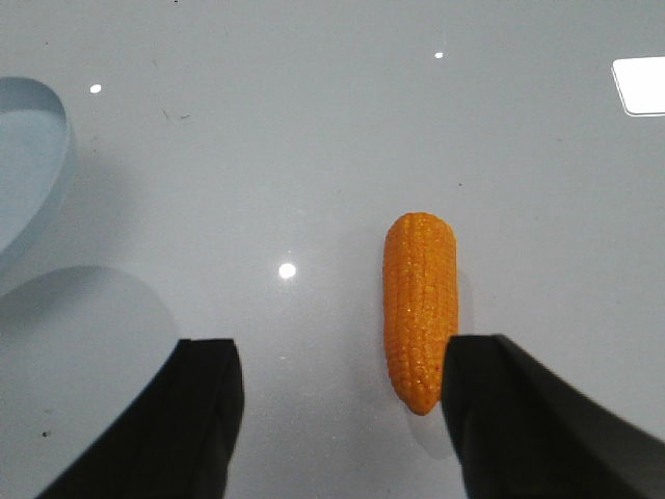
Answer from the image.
Check which of point (40, 115) and point (137, 84) is farther from the camera. Answer: point (137, 84)
Measure how far point (370, 468) and point (559, 175) are from each other. Measure in meters. Number only. Answer: 0.264
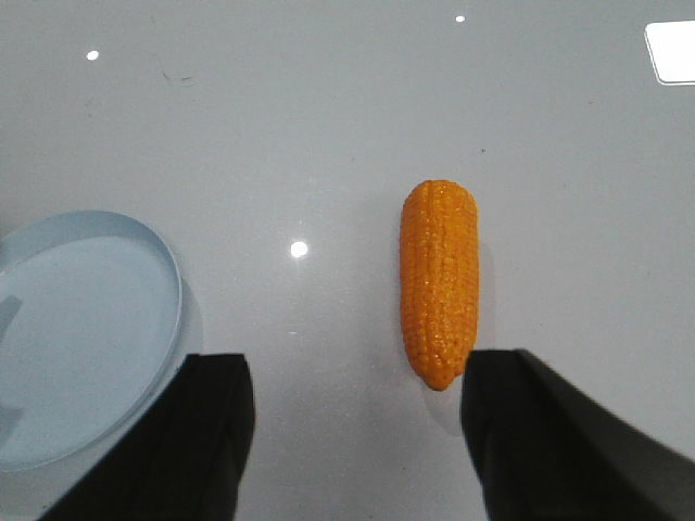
Check which of point (224, 177) and point (421, 473) is farther from the camera. Answer: point (224, 177)
Measure how far point (421, 473) and point (91, 448) are from each other. Measure in meters. Number only. Answer: 0.201
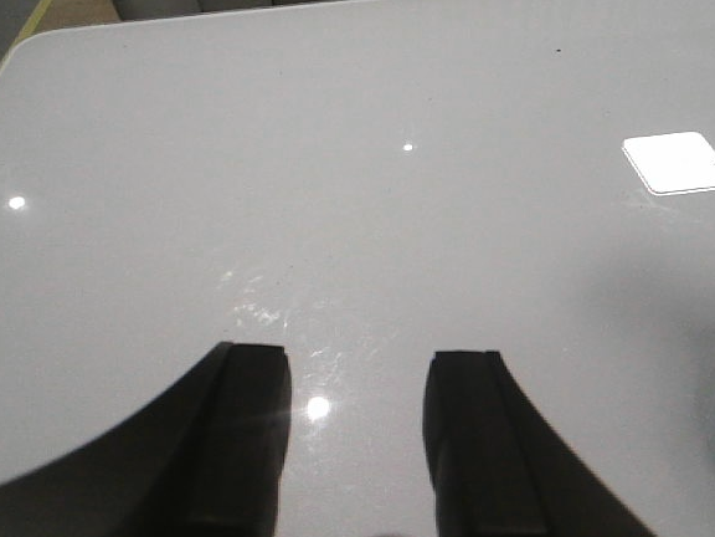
Check which of point (433, 223) and point (515, 500) is farther from the camera. Answer: point (433, 223)
Measure how far point (481, 98) and point (433, 223) are from each other. Measure in meters. Number only. Answer: 0.186
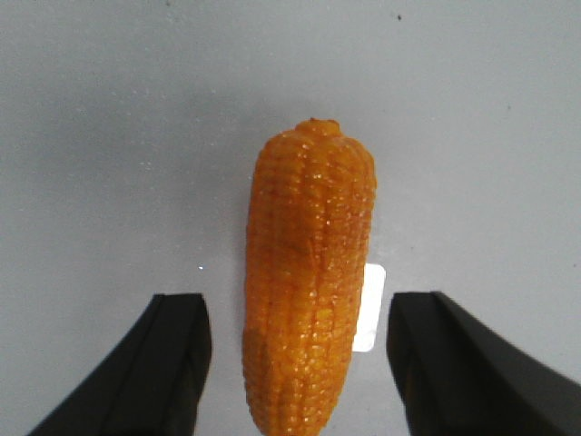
Measure how far point (482, 79) and point (383, 272) are from each other. Measure in meters. Number only. Answer: 0.097
